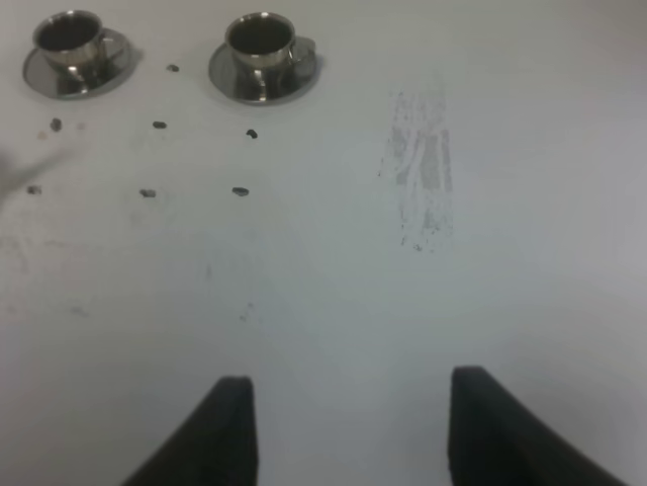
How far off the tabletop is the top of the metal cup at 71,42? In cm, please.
4.2 cm
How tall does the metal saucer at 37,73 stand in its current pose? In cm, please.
1.8 cm
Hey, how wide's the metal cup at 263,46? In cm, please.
6.7 cm
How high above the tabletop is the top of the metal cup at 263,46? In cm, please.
4.1 cm
